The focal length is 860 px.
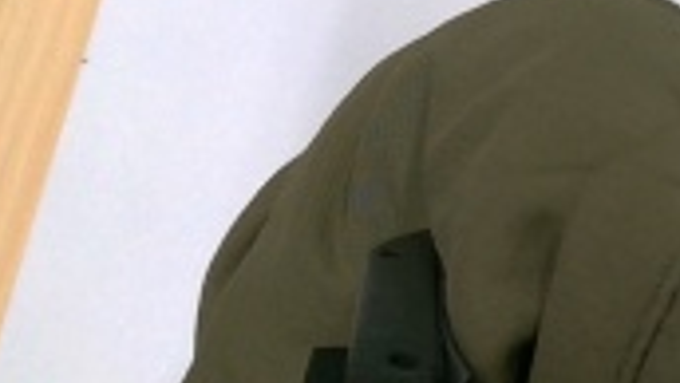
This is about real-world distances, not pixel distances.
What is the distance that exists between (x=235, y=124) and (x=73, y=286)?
0.11 m

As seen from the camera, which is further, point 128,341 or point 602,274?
point 128,341

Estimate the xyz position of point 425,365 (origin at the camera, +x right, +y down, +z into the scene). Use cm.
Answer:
(0.9, 1.7, 8.4)

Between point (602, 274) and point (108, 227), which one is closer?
point (602, 274)

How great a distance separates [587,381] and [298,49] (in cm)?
34.2

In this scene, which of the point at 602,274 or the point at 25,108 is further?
the point at 25,108

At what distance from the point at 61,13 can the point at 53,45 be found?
0.057ft

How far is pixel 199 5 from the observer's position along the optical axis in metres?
0.43

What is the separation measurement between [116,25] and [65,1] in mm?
57

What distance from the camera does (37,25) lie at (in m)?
0.49

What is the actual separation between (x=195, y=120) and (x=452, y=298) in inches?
13.21

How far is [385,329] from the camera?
0.09 m

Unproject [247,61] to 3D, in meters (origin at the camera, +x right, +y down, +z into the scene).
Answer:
(-0.041, -0.059, 0.415)

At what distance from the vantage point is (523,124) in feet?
0.34

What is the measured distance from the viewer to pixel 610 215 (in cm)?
8.2

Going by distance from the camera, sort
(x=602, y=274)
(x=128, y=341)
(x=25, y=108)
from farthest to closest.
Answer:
1. (x=25, y=108)
2. (x=128, y=341)
3. (x=602, y=274)

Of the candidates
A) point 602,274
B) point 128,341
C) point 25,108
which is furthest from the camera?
point 25,108

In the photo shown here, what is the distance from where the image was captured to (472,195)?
100 millimetres

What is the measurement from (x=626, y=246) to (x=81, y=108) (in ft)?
1.29

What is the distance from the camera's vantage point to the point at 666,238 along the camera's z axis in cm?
7.8

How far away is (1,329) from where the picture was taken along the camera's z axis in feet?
1.42

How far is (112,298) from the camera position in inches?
16.24

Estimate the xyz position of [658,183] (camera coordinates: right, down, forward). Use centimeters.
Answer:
(3.1, -0.1, 8.1)
